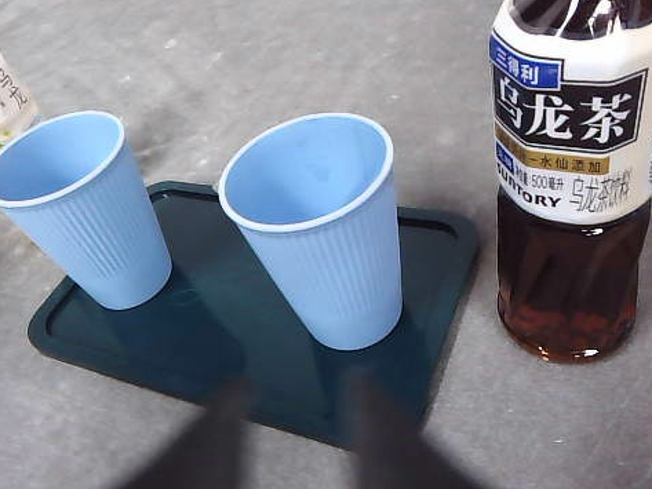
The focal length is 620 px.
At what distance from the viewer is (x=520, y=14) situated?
0.654 feet

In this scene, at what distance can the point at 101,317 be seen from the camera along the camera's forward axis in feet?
1.284

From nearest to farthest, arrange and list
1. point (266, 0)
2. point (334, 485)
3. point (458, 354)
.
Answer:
point (334, 485), point (458, 354), point (266, 0)

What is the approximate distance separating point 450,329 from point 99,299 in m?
0.216

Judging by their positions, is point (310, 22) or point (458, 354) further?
point (310, 22)

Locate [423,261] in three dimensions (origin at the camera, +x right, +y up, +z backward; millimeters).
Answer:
(57, -10, -366)

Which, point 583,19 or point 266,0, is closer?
point 583,19

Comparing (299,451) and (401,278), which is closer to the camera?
(299,451)

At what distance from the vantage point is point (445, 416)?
301mm

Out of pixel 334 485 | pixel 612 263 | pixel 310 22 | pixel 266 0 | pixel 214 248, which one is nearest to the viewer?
pixel 612 263

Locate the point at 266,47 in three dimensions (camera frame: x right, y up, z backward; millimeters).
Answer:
(-57, 188, -591)

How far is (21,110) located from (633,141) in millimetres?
364

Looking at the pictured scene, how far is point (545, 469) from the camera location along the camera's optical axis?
27.6 centimetres

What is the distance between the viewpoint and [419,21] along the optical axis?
22.02 inches

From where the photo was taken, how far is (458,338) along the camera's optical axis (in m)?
0.329

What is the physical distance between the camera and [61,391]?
1.180 feet

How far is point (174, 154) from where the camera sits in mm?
503

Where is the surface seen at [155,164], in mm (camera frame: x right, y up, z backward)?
(-139, 65, -499)

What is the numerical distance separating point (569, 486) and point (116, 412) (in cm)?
23.1

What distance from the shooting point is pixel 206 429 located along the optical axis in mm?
96

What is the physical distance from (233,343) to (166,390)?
4.5cm

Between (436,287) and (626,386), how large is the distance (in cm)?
10.4

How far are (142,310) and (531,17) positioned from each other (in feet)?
0.934
